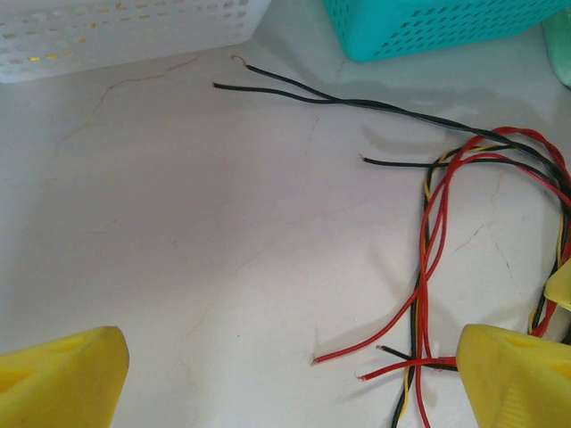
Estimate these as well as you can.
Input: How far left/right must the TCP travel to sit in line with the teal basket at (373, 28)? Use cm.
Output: Right: 5.9 centimetres
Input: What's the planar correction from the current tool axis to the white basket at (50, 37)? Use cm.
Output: Left: 13.4 centimetres and up: 7.6 centimetres
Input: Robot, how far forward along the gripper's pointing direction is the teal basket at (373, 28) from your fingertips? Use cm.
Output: 21.1 centimetres
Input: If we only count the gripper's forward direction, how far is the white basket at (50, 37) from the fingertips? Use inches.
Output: 5.8 inches
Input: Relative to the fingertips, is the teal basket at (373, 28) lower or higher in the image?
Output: Higher
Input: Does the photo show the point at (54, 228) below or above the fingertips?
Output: Above
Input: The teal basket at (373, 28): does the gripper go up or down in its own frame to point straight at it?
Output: Up
